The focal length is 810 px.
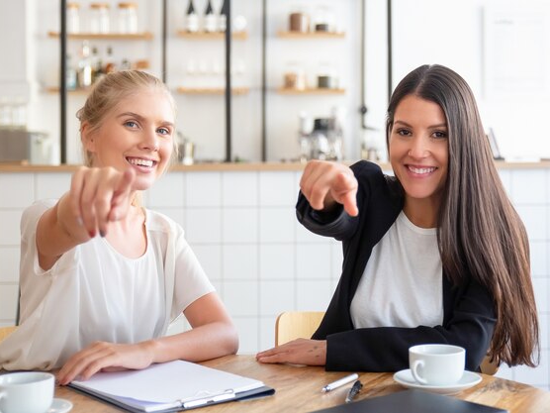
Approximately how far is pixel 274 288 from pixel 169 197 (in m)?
0.55

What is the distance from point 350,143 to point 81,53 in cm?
199

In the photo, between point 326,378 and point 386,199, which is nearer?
point 326,378

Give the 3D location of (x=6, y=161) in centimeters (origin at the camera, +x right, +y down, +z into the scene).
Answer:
(-159, -26, 482)

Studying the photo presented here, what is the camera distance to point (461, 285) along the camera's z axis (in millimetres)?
1459

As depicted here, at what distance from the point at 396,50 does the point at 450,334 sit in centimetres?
455

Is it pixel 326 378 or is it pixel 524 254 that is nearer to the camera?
pixel 326 378

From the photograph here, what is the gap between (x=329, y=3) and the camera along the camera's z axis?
584 cm

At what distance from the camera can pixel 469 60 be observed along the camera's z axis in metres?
5.67

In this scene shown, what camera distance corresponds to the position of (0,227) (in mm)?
3130

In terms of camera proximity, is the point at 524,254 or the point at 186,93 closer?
the point at 524,254

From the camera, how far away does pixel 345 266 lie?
1561mm

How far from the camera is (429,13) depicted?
225 inches

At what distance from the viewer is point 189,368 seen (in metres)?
1.28

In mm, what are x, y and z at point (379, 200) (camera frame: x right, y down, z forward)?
(201, -11, 1569)

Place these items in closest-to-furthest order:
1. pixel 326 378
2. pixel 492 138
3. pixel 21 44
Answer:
pixel 326 378
pixel 492 138
pixel 21 44

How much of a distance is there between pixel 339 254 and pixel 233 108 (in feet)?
9.25

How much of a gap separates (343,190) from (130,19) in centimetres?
482

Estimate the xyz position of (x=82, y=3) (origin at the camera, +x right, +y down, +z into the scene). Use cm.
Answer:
(-136, -144, 576)

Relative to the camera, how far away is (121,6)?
5690mm

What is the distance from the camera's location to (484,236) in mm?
1461

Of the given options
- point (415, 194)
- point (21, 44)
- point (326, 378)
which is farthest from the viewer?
point (21, 44)

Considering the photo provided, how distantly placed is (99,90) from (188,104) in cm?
424
